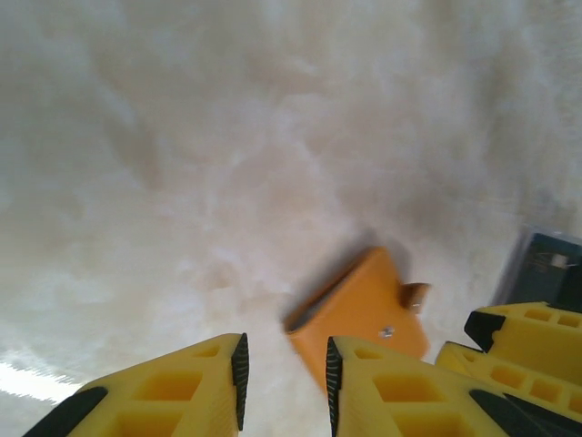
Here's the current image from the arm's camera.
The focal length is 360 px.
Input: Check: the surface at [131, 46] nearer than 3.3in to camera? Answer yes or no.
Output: no
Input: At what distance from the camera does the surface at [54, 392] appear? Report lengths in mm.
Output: Looks like 134mm.
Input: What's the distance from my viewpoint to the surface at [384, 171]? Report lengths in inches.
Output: It's about 8.4in away.
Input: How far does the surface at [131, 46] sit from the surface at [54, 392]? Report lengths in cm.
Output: Around 13.2cm, point to point.
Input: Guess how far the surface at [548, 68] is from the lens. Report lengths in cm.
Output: Close to 30.8cm.
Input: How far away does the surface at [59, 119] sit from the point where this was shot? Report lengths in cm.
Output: 11.9cm or so.
